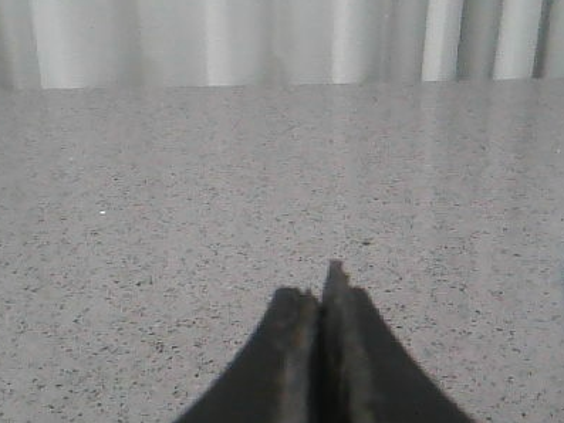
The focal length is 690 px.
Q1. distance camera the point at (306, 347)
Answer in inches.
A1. 4

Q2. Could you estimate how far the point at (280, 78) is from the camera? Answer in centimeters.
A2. 78

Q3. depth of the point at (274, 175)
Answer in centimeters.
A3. 56

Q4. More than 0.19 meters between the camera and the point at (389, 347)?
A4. nope

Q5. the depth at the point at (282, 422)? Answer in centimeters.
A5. 8

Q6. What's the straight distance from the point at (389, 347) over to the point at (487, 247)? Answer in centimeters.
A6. 38

